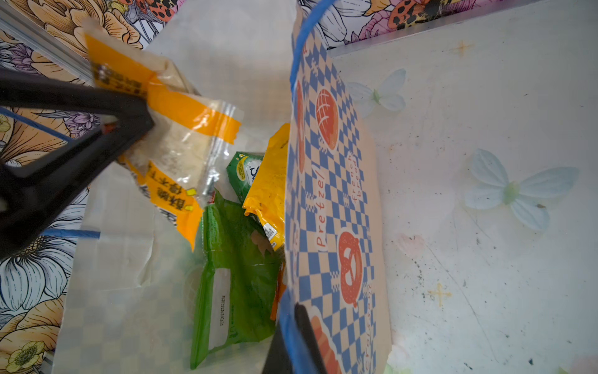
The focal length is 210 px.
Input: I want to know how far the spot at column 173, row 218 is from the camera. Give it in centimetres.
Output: Approximately 11.6 cm.
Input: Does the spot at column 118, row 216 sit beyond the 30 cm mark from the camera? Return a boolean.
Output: False
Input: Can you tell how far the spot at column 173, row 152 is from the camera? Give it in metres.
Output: Approximately 0.109 m.
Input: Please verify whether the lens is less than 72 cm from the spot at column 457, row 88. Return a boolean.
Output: True
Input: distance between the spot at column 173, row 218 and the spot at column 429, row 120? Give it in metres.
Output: Approximately 0.385 m.
